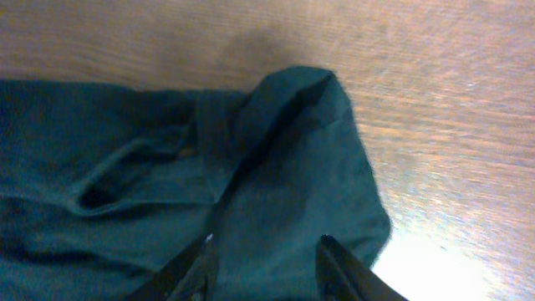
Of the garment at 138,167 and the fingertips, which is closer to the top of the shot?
The garment at 138,167.
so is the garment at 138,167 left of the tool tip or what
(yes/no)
Yes.
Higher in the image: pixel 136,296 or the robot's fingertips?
The robot's fingertips.
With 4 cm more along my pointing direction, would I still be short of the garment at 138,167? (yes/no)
Yes.
